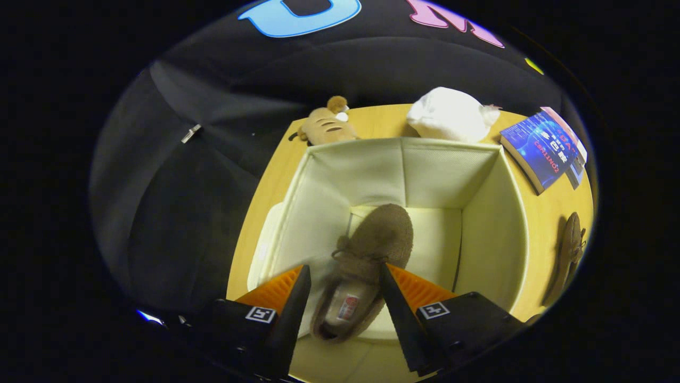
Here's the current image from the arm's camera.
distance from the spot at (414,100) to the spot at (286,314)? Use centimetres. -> ~61.7 cm
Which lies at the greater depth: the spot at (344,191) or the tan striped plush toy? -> the tan striped plush toy
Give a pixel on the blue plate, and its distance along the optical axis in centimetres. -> This photo doesn't show any blue plate.
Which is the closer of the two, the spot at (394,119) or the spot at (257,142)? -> the spot at (394,119)
